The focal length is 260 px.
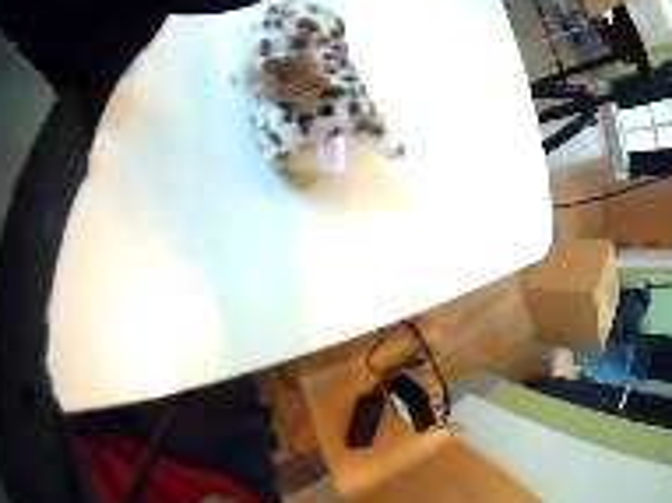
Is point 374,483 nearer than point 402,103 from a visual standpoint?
No

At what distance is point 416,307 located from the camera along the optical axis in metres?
0.278

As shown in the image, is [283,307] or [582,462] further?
[582,462]

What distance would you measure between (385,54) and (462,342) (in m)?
1.602

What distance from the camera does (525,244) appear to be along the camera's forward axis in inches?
14.46

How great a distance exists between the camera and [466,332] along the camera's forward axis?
4.813ft

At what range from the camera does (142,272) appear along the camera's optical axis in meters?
0.182

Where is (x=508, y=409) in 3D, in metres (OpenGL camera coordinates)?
(0.768, -0.721, -0.912)

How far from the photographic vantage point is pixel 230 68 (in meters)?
0.206

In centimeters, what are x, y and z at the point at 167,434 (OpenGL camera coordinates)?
(-30.2, -29.5, -34.8)

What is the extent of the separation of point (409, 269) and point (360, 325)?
8.0 cm

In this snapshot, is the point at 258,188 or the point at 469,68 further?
the point at 469,68

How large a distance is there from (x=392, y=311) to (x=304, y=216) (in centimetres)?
12.9

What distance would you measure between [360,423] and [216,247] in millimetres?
740

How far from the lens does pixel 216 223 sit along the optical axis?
0.673ft

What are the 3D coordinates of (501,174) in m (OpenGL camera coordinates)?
(0.238, 0.121, -0.338)

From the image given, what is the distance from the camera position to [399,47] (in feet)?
0.897

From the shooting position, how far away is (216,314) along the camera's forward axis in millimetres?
204

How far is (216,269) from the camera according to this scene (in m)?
0.204

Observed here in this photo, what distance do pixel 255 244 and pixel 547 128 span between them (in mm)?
2602

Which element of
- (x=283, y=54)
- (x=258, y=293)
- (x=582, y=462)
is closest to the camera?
(x=283, y=54)

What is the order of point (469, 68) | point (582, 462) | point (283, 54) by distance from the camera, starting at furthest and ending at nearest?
point (582, 462), point (469, 68), point (283, 54)

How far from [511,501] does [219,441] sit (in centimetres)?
74.9
